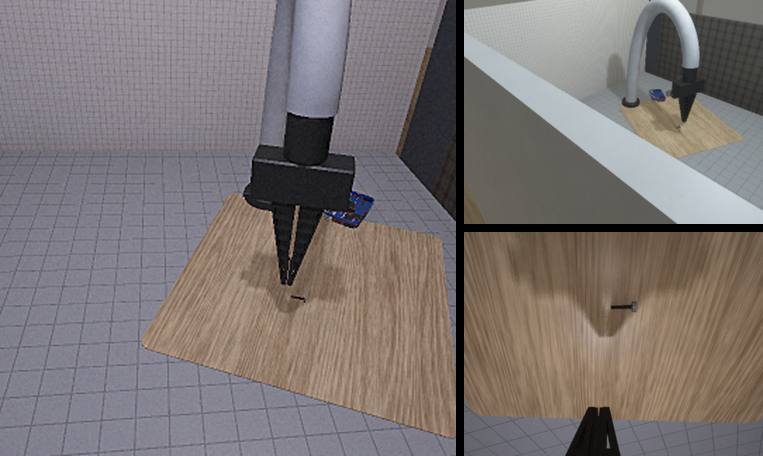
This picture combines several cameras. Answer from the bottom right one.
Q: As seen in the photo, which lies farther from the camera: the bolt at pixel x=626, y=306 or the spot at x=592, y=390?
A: spot at x=592, y=390
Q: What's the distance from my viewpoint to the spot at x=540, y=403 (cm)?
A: 20.4
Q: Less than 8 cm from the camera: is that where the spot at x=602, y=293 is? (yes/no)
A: No.
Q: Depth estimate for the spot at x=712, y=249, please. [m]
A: 0.128
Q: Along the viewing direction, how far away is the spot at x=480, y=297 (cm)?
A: 14.0
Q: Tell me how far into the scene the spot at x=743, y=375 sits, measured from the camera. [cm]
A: 19.1
